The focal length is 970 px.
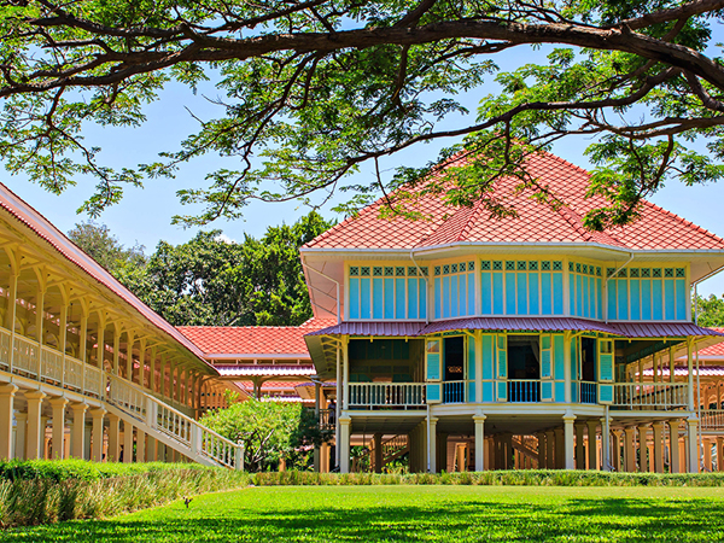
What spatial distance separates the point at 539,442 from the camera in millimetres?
38808

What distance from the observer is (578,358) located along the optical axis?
101ft

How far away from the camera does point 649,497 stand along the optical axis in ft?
60.8

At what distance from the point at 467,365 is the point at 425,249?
3929 mm

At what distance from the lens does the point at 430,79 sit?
1477 centimetres

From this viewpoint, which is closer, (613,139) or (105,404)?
(613,139)

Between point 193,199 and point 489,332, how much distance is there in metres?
16.4

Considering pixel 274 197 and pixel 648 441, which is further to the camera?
pixel 648 441

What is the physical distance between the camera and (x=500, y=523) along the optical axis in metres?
12.1

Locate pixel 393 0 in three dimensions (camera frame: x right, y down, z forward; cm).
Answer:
(42, -359, 1284)

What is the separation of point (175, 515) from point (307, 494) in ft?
21.5

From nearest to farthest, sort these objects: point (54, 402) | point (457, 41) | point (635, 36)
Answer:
1. point (635, 36)
2. point (457, 41)
3. point (54, 402)

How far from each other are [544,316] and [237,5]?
1968 centimetres

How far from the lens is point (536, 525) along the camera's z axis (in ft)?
38.5

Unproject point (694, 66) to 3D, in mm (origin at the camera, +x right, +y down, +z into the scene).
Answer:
(3520, -2166, 10233)

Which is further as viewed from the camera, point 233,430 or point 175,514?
point 233,430

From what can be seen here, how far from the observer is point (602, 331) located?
30228 mm

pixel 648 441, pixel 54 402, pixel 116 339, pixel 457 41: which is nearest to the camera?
pixel 457 41

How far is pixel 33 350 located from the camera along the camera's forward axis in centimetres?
2176

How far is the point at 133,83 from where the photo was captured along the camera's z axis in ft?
46.7

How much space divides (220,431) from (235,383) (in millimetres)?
21229

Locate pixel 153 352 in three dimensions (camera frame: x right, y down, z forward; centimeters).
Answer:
(-767, 300, 3570)

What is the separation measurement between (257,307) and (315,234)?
7245 mm
